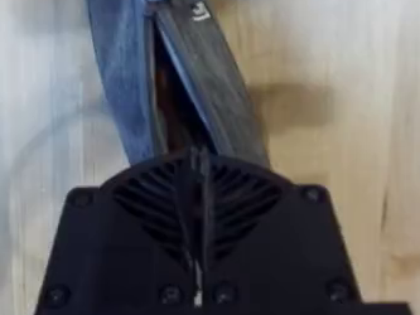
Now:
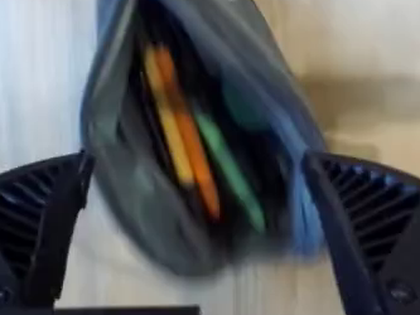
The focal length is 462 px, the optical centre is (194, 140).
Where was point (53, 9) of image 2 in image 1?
[35, 23]
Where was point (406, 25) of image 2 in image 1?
[351, 47]
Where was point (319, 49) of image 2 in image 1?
[279, 66]
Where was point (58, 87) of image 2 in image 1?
[39, 97]
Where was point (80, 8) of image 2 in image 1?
[61, 23]
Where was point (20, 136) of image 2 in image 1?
out of view
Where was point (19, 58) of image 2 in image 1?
out of view
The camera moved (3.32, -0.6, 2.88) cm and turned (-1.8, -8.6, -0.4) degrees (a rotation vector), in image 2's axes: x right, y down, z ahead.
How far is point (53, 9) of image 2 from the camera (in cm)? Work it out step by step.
Match in image 1: (35, 23)
Lens distortion: small
Without the rotation = (35, 23) rotated by (1.8, 8.6, 0.4) degrees = (109, 11)
Parallax in x = 109 − 53 = 56 px
Pixels from centre = 109 − 194 = -85 px
Depth = (focal length × move right − pixels from centre × move ahead) / parallax = (462 × 3.32 − (-85) × 2.88) / 56 = (1533.84 − (-244.8)) / 56 = 1778.64 / 56 = 31.8 cm
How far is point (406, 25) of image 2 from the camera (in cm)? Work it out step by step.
Match in image 1: (351, 47)
Lens distortion: small
Without the rotation = (351, 47) rotated by (1.8, 8.6, 0.4) degrees = (435, 26)
Parallax in x = 435 − 406 = 29 px
Pixels from centre = 435 − 194 = 241 px
Depth = (focal length × move right − pixels from centre × move ahead) / parallax = (462 × 3.32 − 241 × 2.88) / 29 = (1533.84 − 694.08) / 29 = 839.76 / 29 = 29.0 cm
